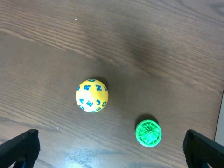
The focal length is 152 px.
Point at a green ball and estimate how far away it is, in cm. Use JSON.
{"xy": [148, 133], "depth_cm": 29.9}
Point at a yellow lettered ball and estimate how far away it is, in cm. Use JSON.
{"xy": [92, 95], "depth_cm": 28.0}
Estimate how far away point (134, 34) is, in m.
0.39
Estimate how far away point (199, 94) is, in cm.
34.8
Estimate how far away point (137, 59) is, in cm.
36.8
